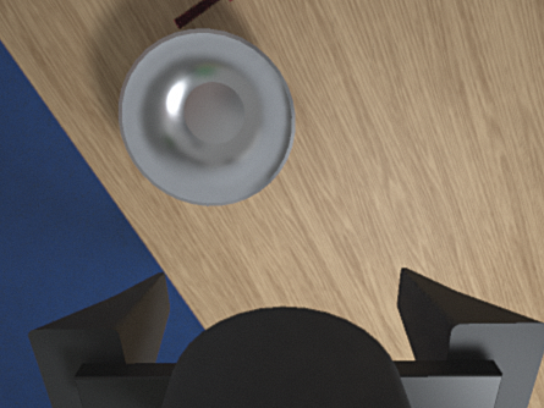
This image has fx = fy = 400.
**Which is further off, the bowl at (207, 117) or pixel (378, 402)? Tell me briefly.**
The bowl at (207, 117) is further away.

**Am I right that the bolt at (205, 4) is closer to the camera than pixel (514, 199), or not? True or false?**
True

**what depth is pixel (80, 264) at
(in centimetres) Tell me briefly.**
The depth is 133.5 cm.

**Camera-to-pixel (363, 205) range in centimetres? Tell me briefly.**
Depth: 42.6 cm.

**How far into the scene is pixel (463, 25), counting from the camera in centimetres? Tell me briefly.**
About 36.0 cm from the camera.

